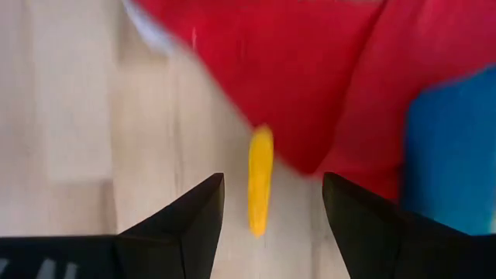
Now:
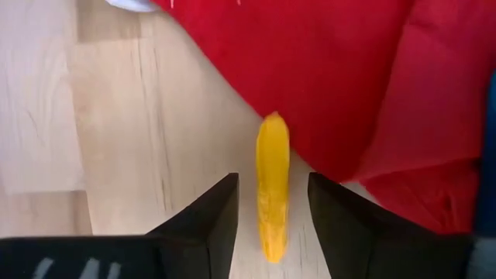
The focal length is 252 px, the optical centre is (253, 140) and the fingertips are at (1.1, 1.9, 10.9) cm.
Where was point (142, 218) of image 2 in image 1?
[158, 204]
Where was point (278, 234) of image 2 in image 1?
[261, 216]
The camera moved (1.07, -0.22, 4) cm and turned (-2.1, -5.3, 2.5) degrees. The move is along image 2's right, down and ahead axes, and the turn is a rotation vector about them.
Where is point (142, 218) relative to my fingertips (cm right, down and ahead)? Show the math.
In image 1: (158, 204)
Lens distortion: small
Without the rotation = (158, 204) rotated by (2.1, 5.3, -2.5) degrees = (187, 196)
Shift in x = 187 - 142 = 45 px
Pixels from centre = 187 - 253 = -66 px
Depth = (focal length * move right - pixels from centre * move ahead) / shift = (252 * 1.07 - (-66) * 4) / 45 = (269.64 - (-264)) / 45 = 533.64 / 45 = 11.9 cm
Right of the camera = (x - centre x) * depth / focal length = (142 - 253) * 11.9 / 252 = -5.2 cm
Down from the camera = (y - centre y) * depth / focal length = (218 - 140) * 11.9 / 252 = 3.7 cm
From the fingertips = (right, down, depth) - fingertips = (-5.2, 3.7, 11.9) - (1.1, 1.9, 10.9) = (-6.3, 1.8, 1.0) cm
If I closed now, would that point be between the fingertips? no
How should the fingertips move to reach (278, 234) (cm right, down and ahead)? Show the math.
In image 1: (261, 216)
Lens distortion: small
Without the rotation = (261, 216) rotated by (2.1, 5.3, -2.5) degrees = (287, 206)
Shift in y = 206 - 234 = -28 px
Pixels from centre = 206 - 140 = 66 px
Depth = (focal length * move down - pixels from centre * move ahead) / shift = (252 * (-0.22) - 66 * 4) / (-28) = (-55.44 - 264) / (-28) = -319.44 / (-28) = 11.4 cm
Right of the camera = (x - centre x) * depth / focal length = (278 - 253) * 11.4 / 252 = 1.1 cm
Down from the camera = (y - centre y) * depth / focal length = (234 - 140) * 11.4 / 252 = 4.3 cm
From the fingertips = (right, down, depth) - fingertips = (1.1, 4.3, 11.4) - (1.1, 1.9, 10.9) = (0.0, 2.4, 0.5) cm
If I closed now, would that point be between the fingertips? no
